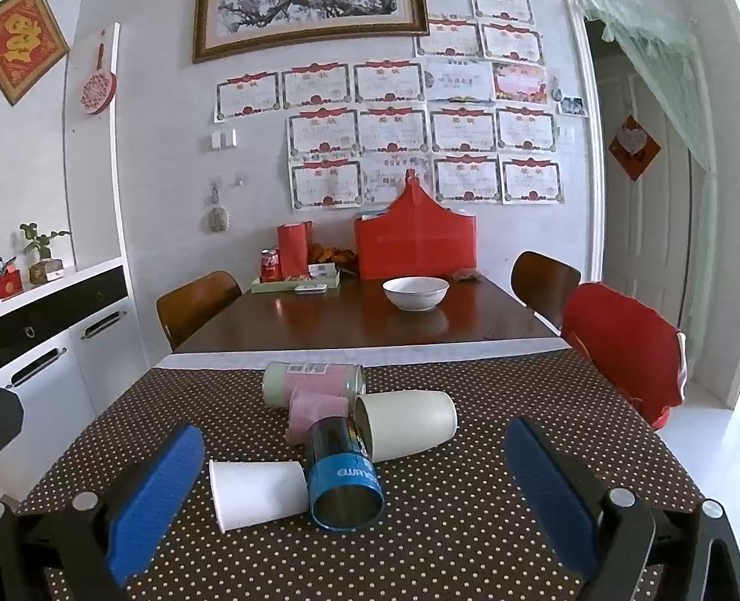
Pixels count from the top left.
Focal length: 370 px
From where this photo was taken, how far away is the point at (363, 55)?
4.1 feet.

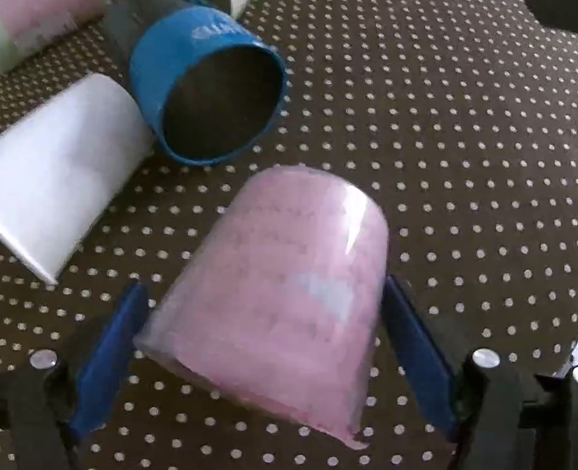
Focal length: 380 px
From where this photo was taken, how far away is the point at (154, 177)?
0.6 feet.

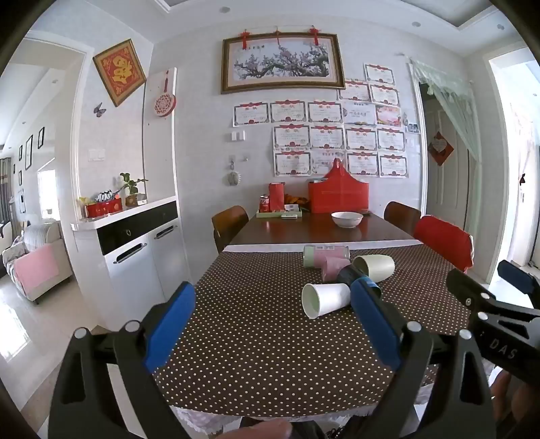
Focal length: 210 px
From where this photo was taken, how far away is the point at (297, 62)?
4.2 feet.

